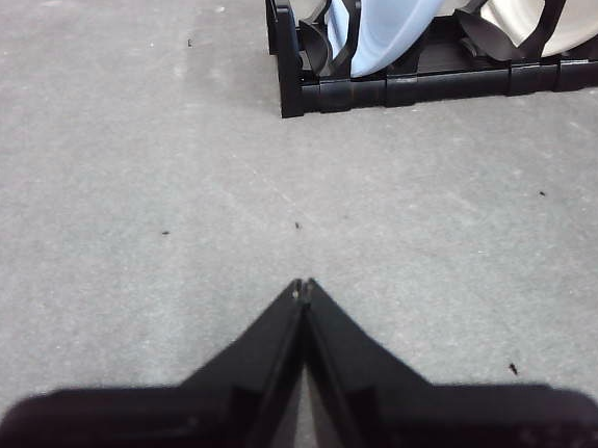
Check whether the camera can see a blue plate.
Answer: yes
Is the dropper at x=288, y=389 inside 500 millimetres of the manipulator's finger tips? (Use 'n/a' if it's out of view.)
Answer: n/a
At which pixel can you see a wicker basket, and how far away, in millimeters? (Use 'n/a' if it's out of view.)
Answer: n/a
